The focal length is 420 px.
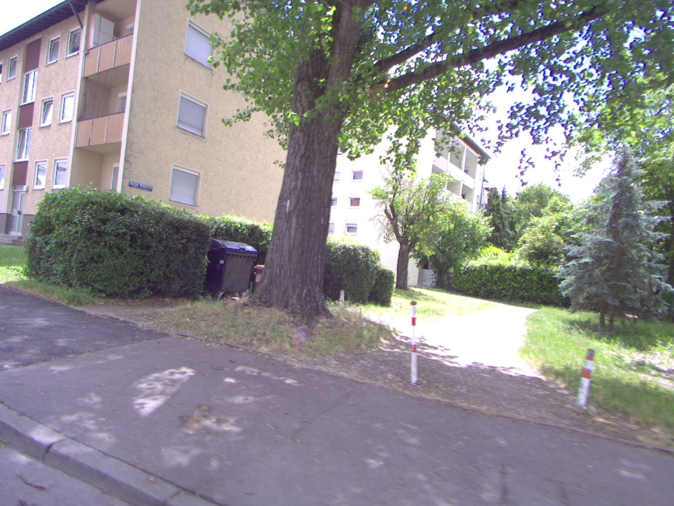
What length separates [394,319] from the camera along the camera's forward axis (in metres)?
11.0

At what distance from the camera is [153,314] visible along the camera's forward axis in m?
6.53

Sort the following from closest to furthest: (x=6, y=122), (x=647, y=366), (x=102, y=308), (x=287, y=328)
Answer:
(x=287, y=328), (x=102, y=308), (x=647, y=366), (x=6, y=122)

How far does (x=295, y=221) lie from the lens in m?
7.11

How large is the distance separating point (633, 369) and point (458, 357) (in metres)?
2.97

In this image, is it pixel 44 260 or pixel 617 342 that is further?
pixel 617 342

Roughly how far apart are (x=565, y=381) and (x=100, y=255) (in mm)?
8193

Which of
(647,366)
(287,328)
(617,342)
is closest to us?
(287,328)

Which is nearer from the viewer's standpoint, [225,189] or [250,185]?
[225,189]

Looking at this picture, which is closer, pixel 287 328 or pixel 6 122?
pixel 287 328

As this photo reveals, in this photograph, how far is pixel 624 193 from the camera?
13.9 m

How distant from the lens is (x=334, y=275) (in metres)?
13.0

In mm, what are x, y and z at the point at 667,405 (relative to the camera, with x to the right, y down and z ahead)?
(3933, 1754, 5153)

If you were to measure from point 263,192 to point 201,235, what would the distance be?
37.4ft

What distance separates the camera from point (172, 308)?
7.94 meters

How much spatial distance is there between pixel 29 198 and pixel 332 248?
15376 mm

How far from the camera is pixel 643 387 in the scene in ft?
19.6

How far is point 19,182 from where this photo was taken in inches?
771

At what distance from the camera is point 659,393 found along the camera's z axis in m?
5.82

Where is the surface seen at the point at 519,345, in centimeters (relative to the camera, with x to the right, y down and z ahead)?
(418, 204, 977)

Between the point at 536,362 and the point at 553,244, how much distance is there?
23.9 meters

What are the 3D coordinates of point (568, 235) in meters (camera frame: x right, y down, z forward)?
(14.57, -1.08, 27.17)

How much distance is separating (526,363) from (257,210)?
1513 cm
